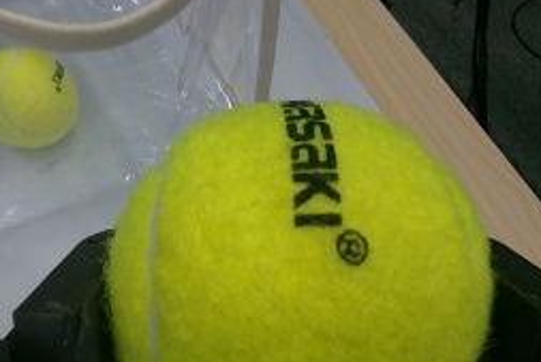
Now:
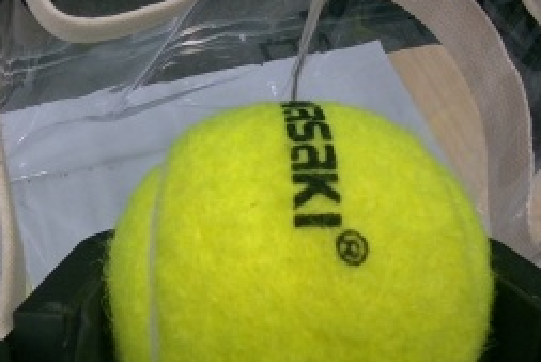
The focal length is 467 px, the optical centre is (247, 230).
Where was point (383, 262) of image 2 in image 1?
moved
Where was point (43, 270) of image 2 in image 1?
out of view
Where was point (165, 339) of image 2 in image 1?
moved
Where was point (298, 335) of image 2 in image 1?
moved
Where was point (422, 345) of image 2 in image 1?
moved
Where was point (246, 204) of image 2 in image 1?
moved
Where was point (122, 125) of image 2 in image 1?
out of view
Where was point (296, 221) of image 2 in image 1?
moved
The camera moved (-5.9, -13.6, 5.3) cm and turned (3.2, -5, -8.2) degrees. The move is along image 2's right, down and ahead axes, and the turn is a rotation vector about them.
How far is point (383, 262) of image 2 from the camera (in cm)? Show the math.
In image 1: it moved, so can't triangulate
Depth by eye ≈ 6.3 cm
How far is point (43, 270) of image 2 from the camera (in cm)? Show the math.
In image 1: out of view, so can't triangulate
Depth by eye ≈ 31.9 cm
